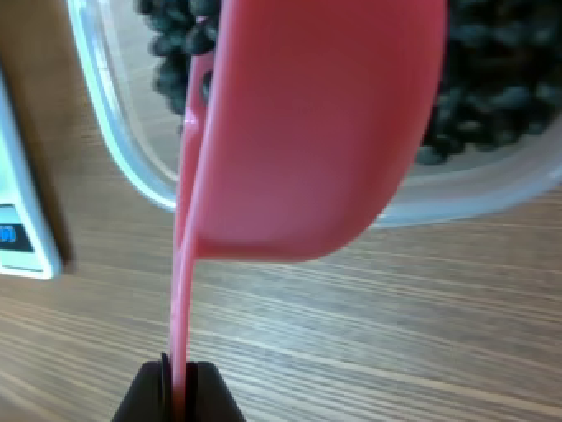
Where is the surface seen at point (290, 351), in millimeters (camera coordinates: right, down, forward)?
(4, 73, 286)

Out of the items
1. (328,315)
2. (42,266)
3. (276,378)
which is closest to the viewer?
(328,315)

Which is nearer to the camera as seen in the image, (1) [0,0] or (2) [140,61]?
(2) [140,61]

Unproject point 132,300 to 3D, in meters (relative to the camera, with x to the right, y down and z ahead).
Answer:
(-0.098, 0.060, 0.346)

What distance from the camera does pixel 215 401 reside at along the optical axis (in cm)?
7.7

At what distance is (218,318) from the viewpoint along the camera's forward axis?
1.007 feet

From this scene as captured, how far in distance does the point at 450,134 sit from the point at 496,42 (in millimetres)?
24

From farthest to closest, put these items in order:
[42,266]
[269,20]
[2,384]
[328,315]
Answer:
1. [2,384]
2. [42,266]
3. [328,315]
4. [269,20]

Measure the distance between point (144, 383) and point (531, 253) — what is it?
16.7 cm

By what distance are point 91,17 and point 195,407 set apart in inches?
6.14

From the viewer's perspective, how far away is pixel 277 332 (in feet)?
0.94

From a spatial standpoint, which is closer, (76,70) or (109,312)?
(76,70)

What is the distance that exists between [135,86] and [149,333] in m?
0.20

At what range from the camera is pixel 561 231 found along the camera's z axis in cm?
20.0

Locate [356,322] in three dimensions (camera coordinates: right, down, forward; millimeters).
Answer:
(33, 51, 257)

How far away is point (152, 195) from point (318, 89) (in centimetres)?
11.9

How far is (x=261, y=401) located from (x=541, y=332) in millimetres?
156

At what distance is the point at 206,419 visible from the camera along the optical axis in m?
0.07

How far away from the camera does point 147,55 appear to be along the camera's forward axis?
198 millimetres

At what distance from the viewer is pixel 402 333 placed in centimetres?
24.7

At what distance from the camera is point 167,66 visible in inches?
7.41

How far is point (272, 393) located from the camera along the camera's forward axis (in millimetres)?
304
